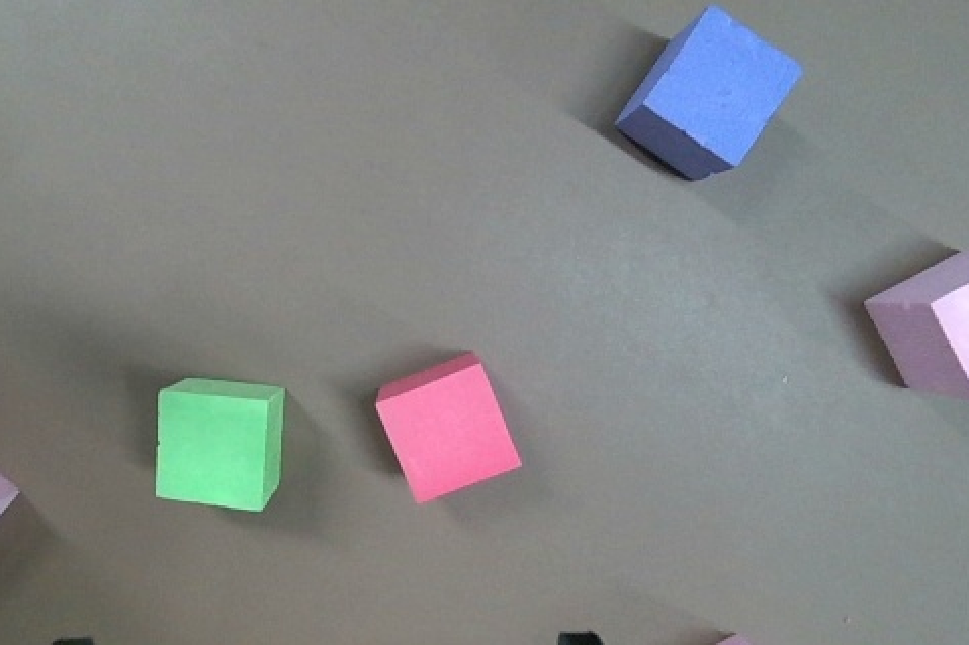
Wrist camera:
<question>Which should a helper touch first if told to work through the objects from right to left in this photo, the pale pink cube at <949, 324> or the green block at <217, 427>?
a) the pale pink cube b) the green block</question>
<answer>a)</answer>
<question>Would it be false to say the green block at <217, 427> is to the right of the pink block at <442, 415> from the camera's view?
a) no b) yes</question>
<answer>b)</answer>
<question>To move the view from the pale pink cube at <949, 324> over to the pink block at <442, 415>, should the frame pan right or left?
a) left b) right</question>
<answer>a)</answer>
